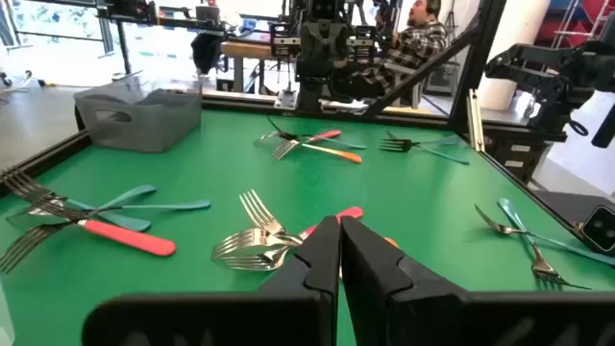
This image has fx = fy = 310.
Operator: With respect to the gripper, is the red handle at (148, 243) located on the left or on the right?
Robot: Left.
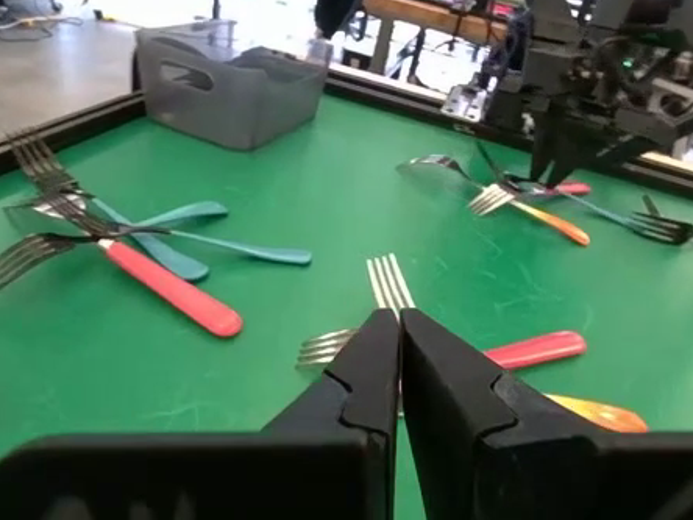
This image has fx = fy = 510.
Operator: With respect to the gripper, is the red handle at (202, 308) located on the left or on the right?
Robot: Left.
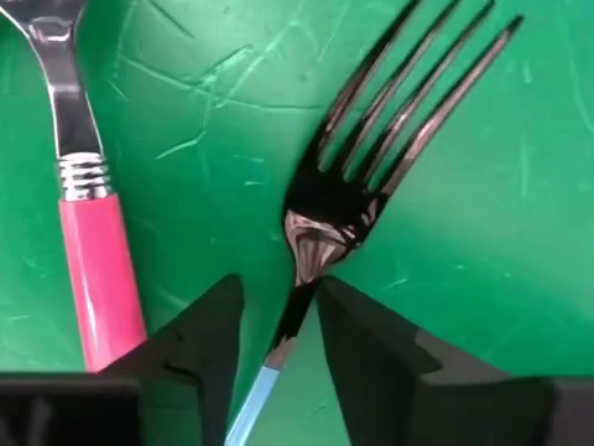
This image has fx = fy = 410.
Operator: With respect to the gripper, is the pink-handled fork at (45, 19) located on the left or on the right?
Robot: Left.
